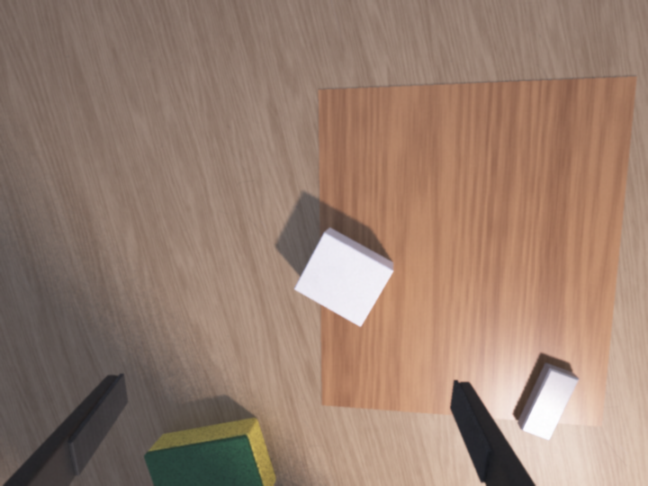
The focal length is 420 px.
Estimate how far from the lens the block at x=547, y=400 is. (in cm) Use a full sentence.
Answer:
Relative to the camera, the block at x=547, y=400 sits at a depth of 35 centimetres.
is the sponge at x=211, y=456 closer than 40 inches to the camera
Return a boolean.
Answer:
true
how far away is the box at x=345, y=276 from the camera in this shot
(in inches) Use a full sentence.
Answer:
Relative to the camera, the box at x=345, y=276 sits at a depth of 13 inches.
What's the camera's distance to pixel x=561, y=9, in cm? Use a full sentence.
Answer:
The distance from the camera to pixel x=561, y=9 is 32 centimetres.
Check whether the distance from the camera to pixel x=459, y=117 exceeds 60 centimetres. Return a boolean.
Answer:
false
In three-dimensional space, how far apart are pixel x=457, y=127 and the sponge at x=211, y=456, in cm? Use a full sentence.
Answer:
The actual distance between pixel x=457, y=127 and the sponge at x=211, y=456 is close to 36 centimetres.
